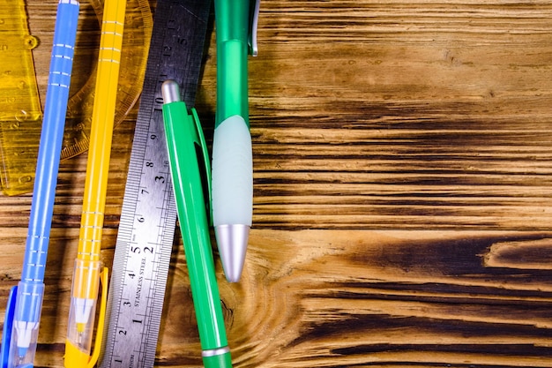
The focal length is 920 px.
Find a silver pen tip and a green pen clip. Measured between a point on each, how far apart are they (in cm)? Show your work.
Silver pen tip: at (232, 249), depth ~ 31.6 cm
Green pen clip: at (205, 165), depth ~ 32.7 cm
Offset across the image ~ 3.1 cm
Depth offset = 32.7 - 31.6 = 1.1 cm
Straight-line distance = sqrt(offset across the image**2 + depth offset**2) = sqrt(3.1**2 + 1.1**2) = 3.3 cm
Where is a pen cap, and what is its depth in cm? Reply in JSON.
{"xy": [83, 304], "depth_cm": 32.1}
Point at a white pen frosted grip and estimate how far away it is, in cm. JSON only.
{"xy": [232, 173], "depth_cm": 31.5}
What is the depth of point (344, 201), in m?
0.336
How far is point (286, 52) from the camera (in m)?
0.342
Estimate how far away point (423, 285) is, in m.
0.333
